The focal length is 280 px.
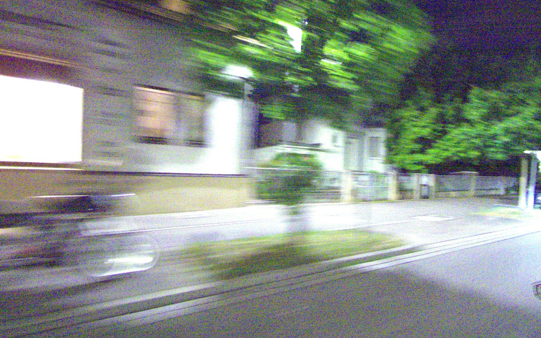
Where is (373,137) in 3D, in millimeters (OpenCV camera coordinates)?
(7048, -2040, 19193)

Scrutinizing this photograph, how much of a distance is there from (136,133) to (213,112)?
2.25 meters

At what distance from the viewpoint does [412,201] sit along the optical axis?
11.9 meters

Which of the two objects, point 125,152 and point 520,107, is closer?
point 125,152

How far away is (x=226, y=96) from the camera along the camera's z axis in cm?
466

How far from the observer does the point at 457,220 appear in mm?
8235

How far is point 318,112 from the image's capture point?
5.24 meters

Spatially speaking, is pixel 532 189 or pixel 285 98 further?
pixel 532 189

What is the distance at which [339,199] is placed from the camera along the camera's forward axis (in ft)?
37.8

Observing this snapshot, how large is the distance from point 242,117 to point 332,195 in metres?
4.84

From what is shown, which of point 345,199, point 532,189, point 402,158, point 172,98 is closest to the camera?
point 172,98

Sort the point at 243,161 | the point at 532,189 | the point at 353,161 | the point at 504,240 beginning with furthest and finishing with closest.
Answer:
the point at 353,161, the point at 532,189, the point at 243,161, the point at 504,240

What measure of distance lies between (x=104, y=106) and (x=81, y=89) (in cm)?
58

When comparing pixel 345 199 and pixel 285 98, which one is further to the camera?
pixel 345 199

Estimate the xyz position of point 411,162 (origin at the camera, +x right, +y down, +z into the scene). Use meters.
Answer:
(7.69, -0.32, 15.37)

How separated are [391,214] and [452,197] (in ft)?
23.9

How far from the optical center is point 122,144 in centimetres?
732

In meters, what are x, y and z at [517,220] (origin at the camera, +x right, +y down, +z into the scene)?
(7.59, 1.53, 8.60)

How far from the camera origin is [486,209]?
10.2m

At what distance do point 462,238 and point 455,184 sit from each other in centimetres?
1159

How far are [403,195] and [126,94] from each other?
12.3 meters

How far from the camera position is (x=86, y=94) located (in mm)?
6894

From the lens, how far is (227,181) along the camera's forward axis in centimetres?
876
